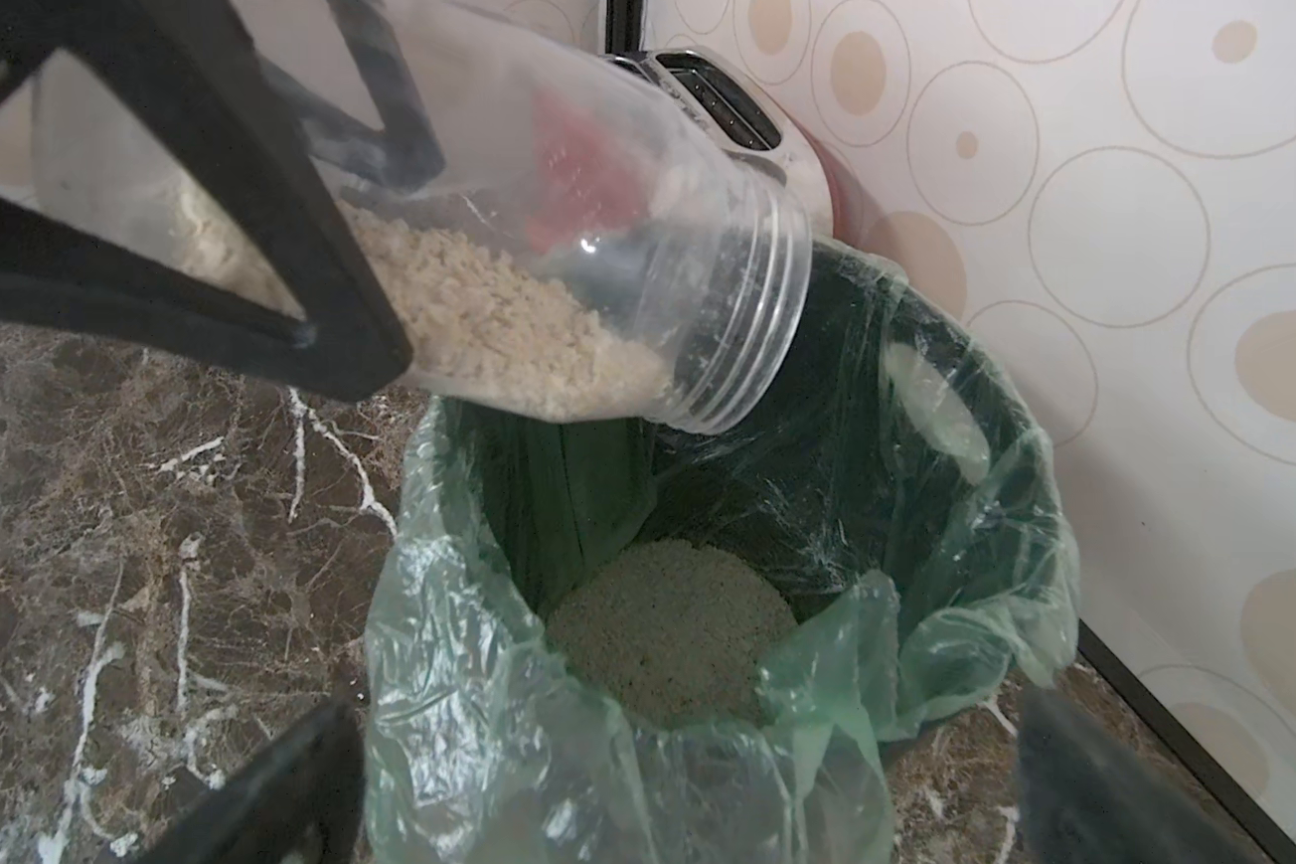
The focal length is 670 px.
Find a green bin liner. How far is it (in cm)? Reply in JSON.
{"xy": [567, 827], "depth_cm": 13.4}
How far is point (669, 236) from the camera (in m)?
0.126
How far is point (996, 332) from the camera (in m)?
0.490
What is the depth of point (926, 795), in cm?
37.6
